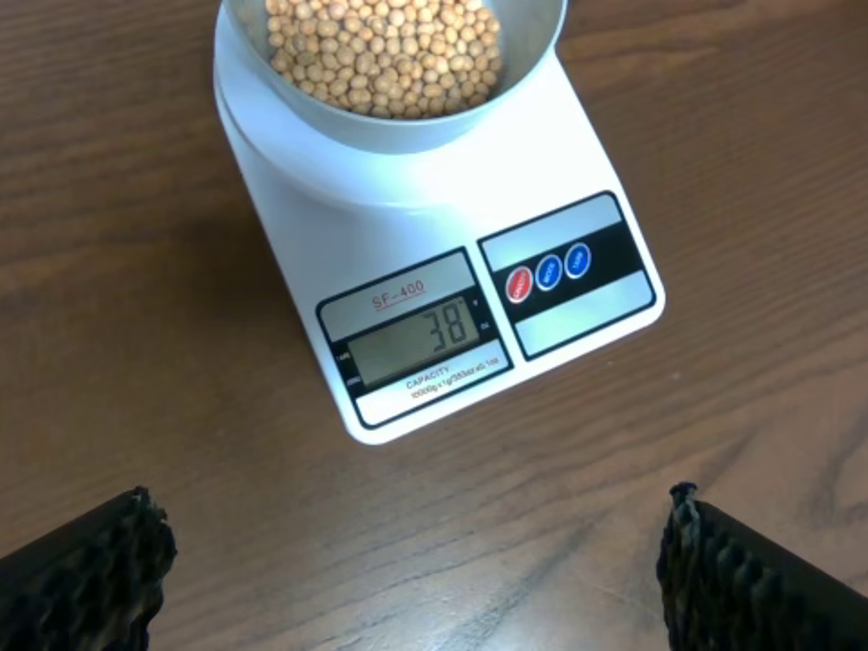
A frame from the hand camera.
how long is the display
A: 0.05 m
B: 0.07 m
A
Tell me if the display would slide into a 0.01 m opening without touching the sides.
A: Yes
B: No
B
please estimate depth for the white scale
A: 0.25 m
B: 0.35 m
A
